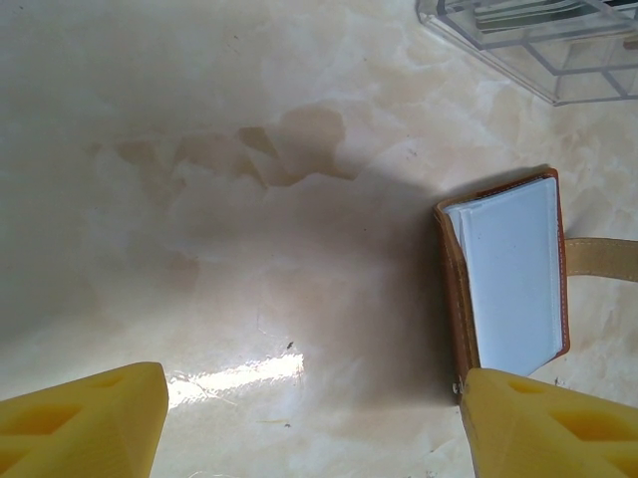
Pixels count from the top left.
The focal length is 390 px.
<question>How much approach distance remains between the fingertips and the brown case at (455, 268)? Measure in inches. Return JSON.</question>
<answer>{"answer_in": 2.9}</answer>
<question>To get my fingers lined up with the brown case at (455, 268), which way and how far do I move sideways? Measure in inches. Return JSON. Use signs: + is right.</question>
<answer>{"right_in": 2.3}</answer>
